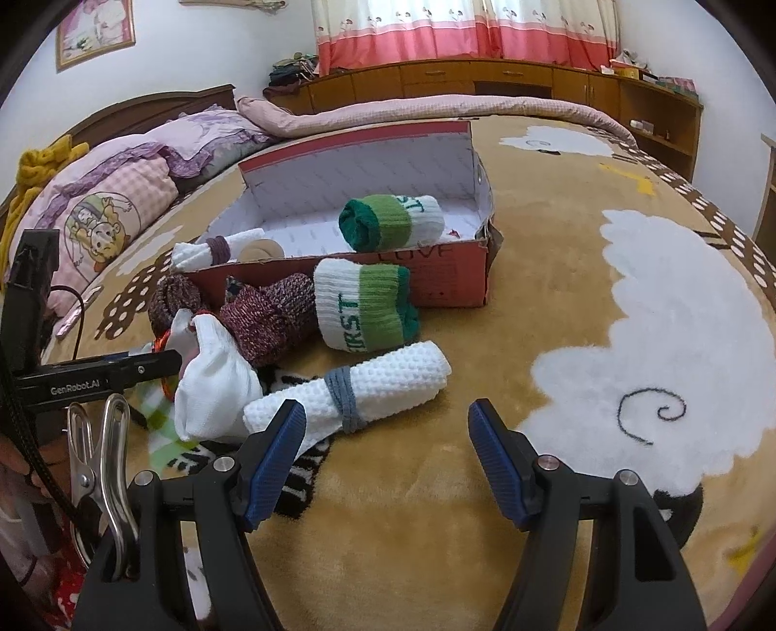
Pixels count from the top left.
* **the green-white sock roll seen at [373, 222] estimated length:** 2.6 in.
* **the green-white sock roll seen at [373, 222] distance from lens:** 6.3 in.
